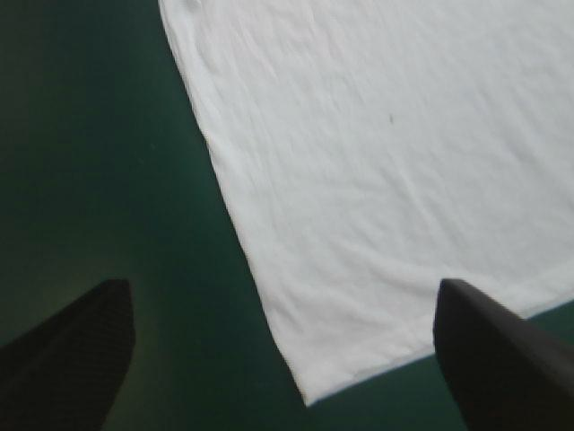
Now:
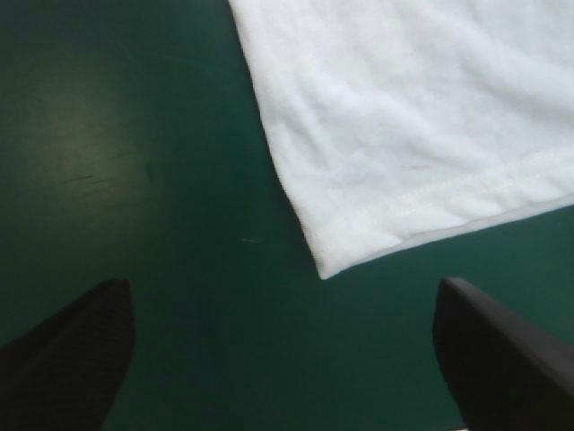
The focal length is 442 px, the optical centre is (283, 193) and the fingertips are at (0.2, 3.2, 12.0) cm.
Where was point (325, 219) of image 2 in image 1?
[305, 365]
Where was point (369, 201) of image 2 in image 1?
[331, 352]
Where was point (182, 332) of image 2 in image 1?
out of view
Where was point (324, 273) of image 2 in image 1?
[307, 402]
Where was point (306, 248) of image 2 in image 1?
[294, 385]
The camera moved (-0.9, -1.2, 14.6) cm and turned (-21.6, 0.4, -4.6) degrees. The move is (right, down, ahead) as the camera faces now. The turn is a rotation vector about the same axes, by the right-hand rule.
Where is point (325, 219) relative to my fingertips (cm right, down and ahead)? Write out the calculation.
Match in image 1: (305, 365)
Lens distortion: small
Without the rotation = (305, 365) rotated by (21.6, -0.4, 4.6) degrees = (294, 192)
Shift in x = 294 − 325 = -31 px
Pixels from centre = 294 − 283 = 11 px
Depth = (focal length × move right − pixels from centre × move ahead) / shift = (442 × (-0.9) − 11 × 14.6) / (-31) = (-397.8 − 160.6) / (-31) = -558.4 / (-31) = 18.0 cm
Right of the camera = (x − centre x) × depth / focal length = (325 − 283) × 18.0 / 442 = 1.7 cm
Down from the camera = (y − centre y) × depth / focal length = (219 − 193) × 18.0 / 442 = 1.1 cm
From the fingertips = (right, down, depth) − fingertips = (1.7, 1.1, 18.0) − (0.2, 3.2, 12.0) = (1.5, -2.1, 6.0) cm
Between the fingers? no
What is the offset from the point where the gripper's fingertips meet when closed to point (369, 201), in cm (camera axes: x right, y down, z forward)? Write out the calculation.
Match in image 1: (331, 352)
Lens distortion: small
Without the rotation = (331, 352) rotated by (21.6, -0.4, 4.6) degrees = (319, 182)
Shift in x = 319 − 369 = -50 px
Pixels from centre = 319 − 283 = 36 px
Depth = (focal length × move right − pixels from centre × move ahead) / shift = (442 × (-0.9) − 36 × 14.6) / (-50) = (-397.8 − 525.6) / (-50) = -923.4 / (-50) = 18.5 cm
Right of the camera = (x − centre x) × depth / focal length = (369 − 283) × 18.5 / 442 = 3.6 cm
Down from the camera = (y − centre y) × depth / focal length = (201 − 193) × 18.5 / 442 = 0.3 cm
From the fingertips = (right, down, depth) − fingertips = (3.6, 0.3, 18.5) − (0.2, 3.2, 12.0) = (3.4, -2.9, 6.5) cm
Between the fingers? no
